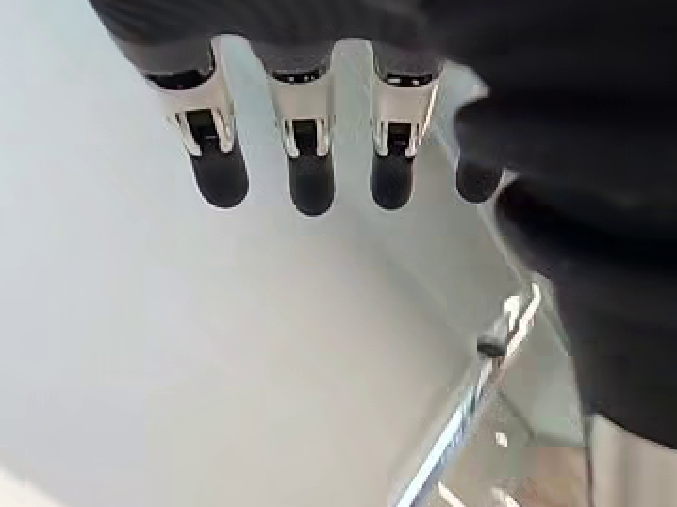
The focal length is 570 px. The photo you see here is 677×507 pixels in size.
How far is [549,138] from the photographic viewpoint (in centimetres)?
6.0

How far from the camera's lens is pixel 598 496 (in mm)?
87

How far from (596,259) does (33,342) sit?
47.10 inches

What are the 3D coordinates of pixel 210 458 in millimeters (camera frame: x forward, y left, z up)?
(1288, 276, -449)

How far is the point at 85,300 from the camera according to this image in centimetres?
114.6

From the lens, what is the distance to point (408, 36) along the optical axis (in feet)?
0.28

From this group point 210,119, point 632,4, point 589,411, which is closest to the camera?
point 632,4

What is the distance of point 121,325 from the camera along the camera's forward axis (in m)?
1.18

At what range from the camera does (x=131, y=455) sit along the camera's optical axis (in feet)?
3.91

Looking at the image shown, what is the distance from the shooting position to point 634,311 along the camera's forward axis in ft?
0.20

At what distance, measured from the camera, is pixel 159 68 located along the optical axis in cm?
11.1

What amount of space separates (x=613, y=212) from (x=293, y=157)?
129 millimetres

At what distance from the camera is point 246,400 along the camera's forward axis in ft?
4.39

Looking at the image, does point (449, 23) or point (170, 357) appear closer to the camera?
point (449, 23)

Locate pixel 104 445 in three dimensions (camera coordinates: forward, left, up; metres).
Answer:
(1.165, 0.447, -0.372)

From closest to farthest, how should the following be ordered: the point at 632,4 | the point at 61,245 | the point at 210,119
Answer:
the point at 632,4 → the point at 210,119 → the point at 61,245

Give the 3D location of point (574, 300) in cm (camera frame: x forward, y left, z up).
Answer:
(6.8, -2.9, -0.6)

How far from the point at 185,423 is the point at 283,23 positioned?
127.6cm

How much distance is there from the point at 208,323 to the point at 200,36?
123.3 cm

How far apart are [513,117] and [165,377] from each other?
1.26 metres

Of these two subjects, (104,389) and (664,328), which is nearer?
(664,328)

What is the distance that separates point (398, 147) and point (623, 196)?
4.83 inches

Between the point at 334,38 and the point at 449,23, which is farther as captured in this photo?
the point at 334,38
